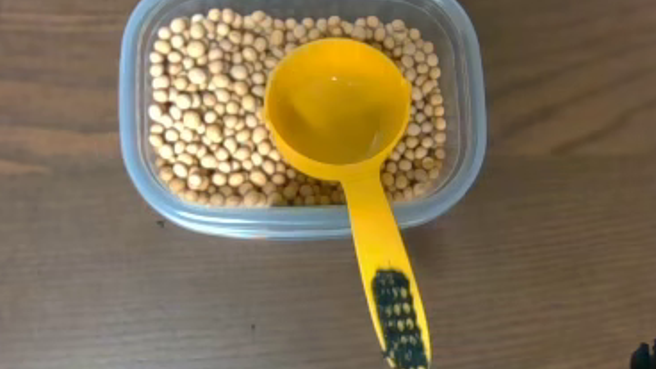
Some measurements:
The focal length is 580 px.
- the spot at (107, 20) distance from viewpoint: 32.6 cm.
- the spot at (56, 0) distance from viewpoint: 32.4 cm.
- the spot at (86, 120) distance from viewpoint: 31.5 cm.
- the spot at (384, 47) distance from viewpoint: 28.7 cm.
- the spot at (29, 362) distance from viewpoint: 29.1 cm.
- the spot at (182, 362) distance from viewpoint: 30.0 cm.
